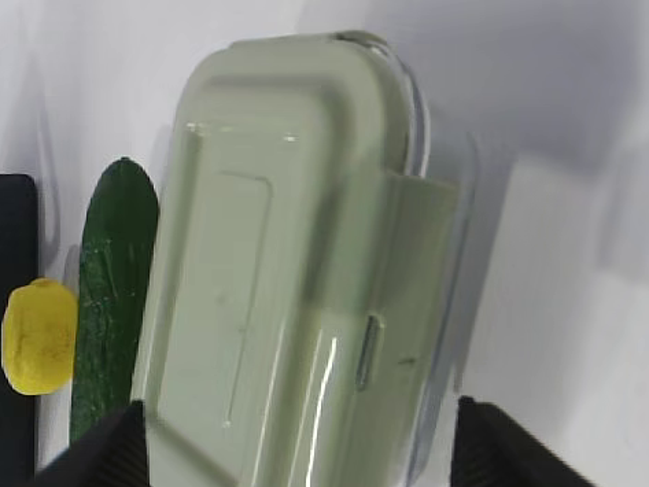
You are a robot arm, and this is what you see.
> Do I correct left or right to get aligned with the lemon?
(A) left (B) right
(A) left
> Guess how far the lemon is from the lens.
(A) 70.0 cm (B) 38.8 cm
(B) 38.8 cm
